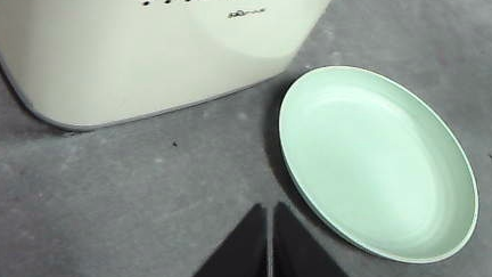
The in-plane displacement between the gripper axis and the toaster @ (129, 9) amounts to 8 centimeters to the left and 1 centimeter up.
Compared with the fingertips, the plate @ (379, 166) sits off to the side by 10 centimeters to the right.
Measured along the approach axis, the fingertips are short of the toaster by 18 centimeters.
